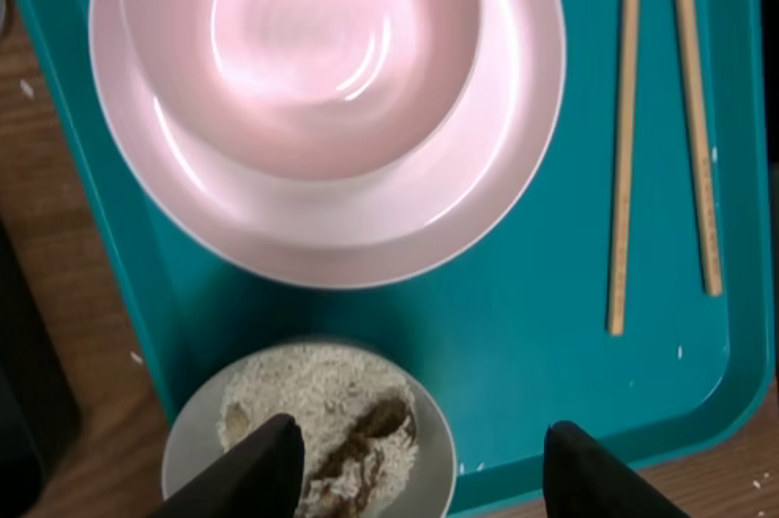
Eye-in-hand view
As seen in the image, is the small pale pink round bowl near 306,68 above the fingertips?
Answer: Yes.
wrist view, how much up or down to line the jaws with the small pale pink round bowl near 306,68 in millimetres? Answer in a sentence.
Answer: From the hand camera's perspective, the small pale pink round bowl near 306,68 is offset from the gripper centerline by 51 mm up.
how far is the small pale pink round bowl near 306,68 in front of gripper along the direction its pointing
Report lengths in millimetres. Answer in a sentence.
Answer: The along-axis distance from the fingertips to the small pale pink round bowl near 306,68 works out to 158 mm.
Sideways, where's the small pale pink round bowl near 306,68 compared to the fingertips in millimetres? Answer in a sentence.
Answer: Measured left/right from the fingertips, the small pale pink round bowl near 306,68 sits 50 mm to the left.
